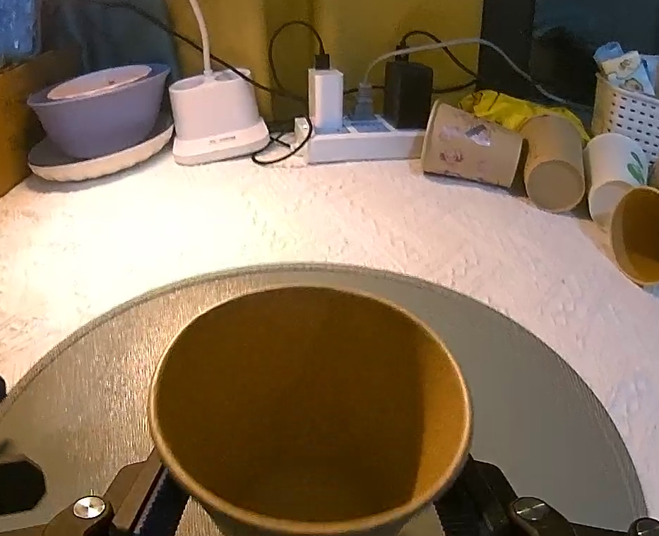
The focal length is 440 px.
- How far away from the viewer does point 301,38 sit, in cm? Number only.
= 43.4
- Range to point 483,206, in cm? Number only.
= 35.5
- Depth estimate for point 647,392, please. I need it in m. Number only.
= 0.189
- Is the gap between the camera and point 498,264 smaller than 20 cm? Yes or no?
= No.
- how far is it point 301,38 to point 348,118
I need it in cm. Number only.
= 10.7
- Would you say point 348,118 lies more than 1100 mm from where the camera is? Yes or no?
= No.
